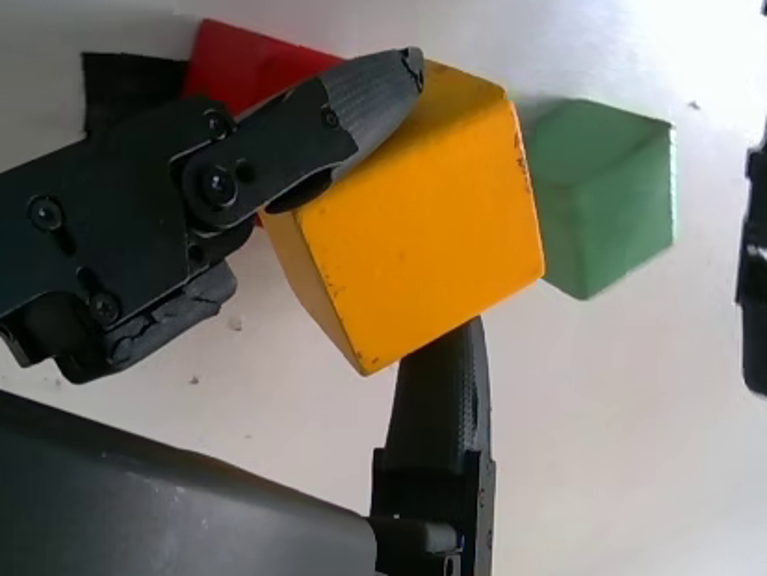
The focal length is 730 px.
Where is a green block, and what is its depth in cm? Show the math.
Position in the image: (602, 160)
Opposite edges: (599, 105), (605, 287)
Size in the image = √((605 − 599)² + (287 − 105)²) = 182 px
Real size ≈ 6.7 cm
Distance = focal length × real size / size in the image = 730 × 6.7 / 182 = 26.9 cm
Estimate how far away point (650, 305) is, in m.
0.36
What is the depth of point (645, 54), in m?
0.29
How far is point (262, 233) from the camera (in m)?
0.25
